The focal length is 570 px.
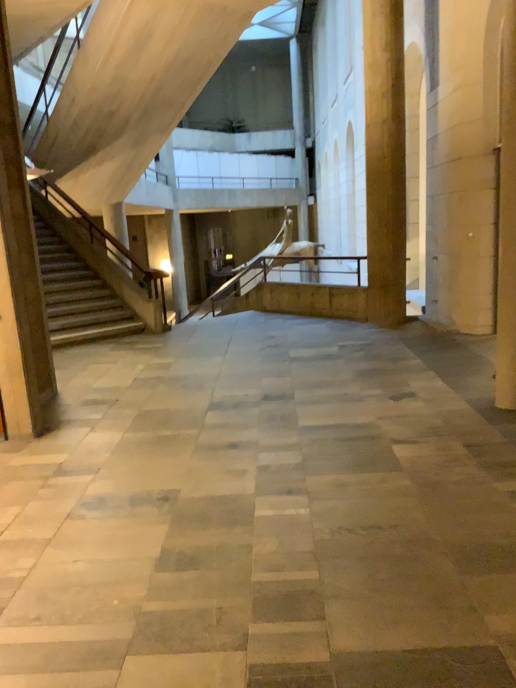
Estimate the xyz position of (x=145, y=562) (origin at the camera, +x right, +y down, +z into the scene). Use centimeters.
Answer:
(-52, 105, 268)

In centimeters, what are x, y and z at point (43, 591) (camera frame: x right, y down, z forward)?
(-94, 112, 252)

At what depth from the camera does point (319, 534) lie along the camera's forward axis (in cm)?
282

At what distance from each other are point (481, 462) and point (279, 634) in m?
1.89

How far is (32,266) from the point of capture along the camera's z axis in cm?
445

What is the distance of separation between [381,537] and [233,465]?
1.19 metres

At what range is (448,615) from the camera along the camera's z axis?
7.26 ft

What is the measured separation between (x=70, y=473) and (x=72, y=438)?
2.07ft

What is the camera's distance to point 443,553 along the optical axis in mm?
2602

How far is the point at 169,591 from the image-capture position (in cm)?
245

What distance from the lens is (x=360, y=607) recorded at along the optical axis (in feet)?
7.50

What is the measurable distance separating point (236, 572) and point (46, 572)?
2.92 feet

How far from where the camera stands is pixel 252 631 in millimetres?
2186

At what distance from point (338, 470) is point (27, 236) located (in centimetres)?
289

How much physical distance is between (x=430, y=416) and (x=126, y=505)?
231 centimetres

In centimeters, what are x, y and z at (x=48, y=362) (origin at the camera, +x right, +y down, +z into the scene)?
(-170, 22, 468)

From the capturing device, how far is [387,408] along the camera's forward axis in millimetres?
4492

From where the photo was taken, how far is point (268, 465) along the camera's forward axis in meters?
3.65
